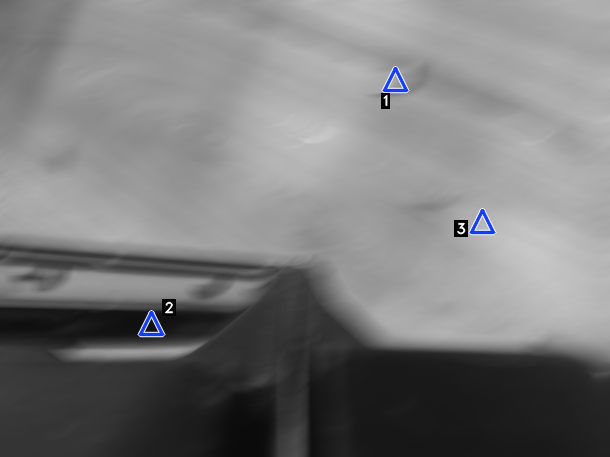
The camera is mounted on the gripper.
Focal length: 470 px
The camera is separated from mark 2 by 14.4 cm.
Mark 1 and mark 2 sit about 18.5 cm from each other.
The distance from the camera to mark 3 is 24.3 cm.
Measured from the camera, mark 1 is 25.6 cm away.
